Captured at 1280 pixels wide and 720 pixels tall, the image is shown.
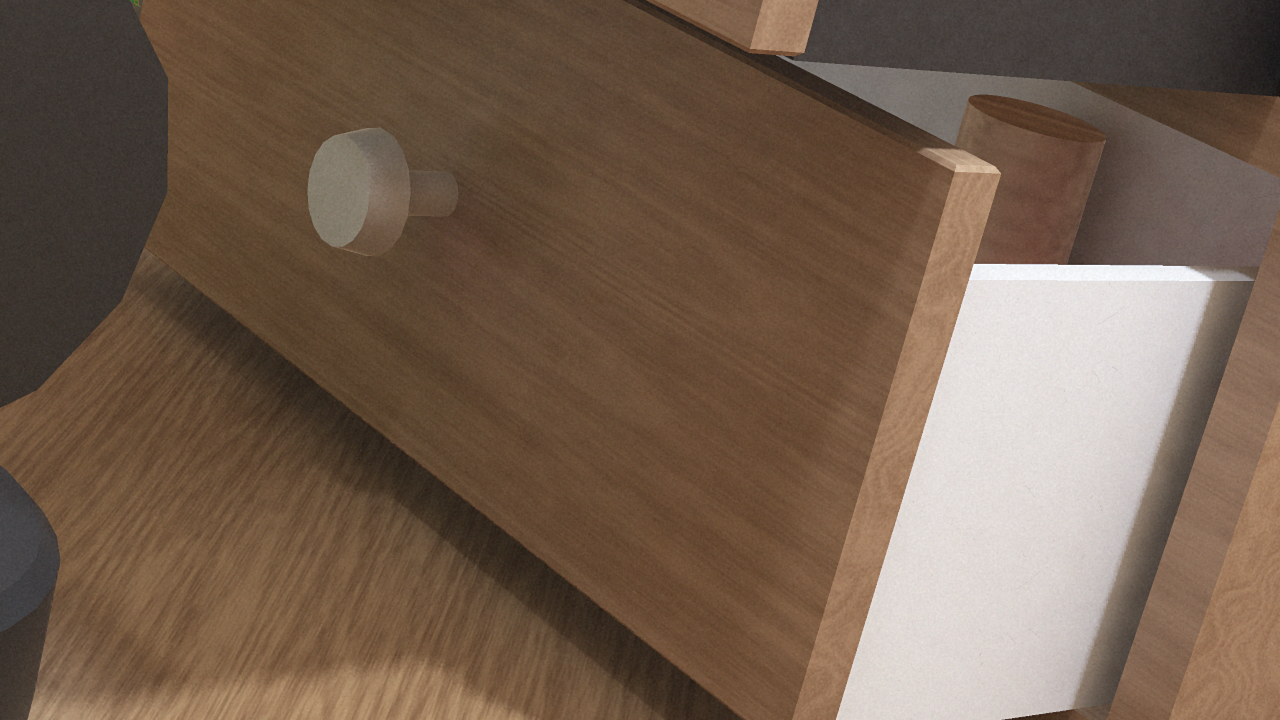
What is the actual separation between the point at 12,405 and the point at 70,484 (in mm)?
42

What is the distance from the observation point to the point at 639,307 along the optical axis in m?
0.548

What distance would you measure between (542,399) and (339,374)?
0.252ft

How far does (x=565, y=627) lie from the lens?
0.585 m

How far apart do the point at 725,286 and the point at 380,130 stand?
0.097 metres

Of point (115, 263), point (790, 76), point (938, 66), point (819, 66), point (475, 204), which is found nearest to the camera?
point (115, 263)

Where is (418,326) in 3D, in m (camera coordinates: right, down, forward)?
(-0.049, -0.007, 0.607)

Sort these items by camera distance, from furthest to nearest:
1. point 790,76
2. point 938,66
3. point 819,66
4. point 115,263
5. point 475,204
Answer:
point 819,66, point 475,204, point 790,76, point 938,66, point 115,263

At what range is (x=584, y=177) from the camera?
1.841ft

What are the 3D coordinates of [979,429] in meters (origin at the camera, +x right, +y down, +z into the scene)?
(0.064, 0.013, 0.518)

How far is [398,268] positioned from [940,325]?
161 mm

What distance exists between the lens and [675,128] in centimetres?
53.9

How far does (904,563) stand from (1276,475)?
81 millimetres

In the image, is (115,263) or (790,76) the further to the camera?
(790,76)

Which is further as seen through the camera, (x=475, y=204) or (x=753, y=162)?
(x=475, y=204)

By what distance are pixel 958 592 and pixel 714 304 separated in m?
0.074

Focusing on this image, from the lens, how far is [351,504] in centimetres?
61.9

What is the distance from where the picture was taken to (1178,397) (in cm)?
55.2

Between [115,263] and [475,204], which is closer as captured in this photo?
[115,263]

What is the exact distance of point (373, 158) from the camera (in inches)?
22.59

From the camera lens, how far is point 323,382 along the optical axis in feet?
2.090

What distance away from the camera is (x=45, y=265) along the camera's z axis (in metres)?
0.433

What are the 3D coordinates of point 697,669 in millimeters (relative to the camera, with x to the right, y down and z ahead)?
(11, 61, 536)
